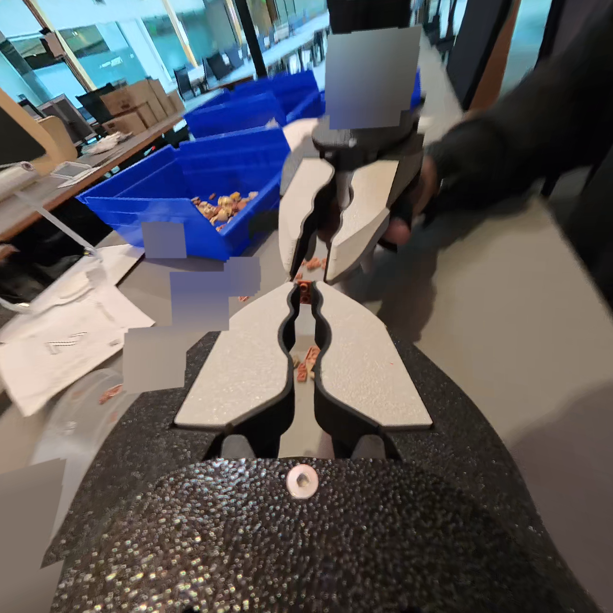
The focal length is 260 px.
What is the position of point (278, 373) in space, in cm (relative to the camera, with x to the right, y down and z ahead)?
(-0.8, 2.0, 7.6)

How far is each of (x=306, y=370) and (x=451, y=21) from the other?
13.603 feet

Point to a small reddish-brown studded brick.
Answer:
(304,293)

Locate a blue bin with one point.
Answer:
[159, 199]

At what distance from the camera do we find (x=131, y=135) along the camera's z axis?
2041mm

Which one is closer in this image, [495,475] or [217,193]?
[495,475]

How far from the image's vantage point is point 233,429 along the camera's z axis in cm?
6.2

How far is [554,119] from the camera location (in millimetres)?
244

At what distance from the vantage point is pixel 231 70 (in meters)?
4.097

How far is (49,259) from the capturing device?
165.3 cm

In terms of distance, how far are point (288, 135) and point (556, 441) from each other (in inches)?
22.51

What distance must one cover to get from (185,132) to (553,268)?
287.8 cm

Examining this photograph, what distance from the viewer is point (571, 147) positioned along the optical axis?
0.255 meters

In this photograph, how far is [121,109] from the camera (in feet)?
6.852

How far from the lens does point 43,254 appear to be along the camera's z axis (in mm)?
1602

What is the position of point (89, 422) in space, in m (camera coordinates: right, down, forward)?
(-0.171, 0.091, 0.203)

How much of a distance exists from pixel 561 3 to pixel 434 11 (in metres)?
3.955

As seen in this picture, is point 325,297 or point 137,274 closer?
point 325,297

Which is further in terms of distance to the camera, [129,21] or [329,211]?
[129,21]
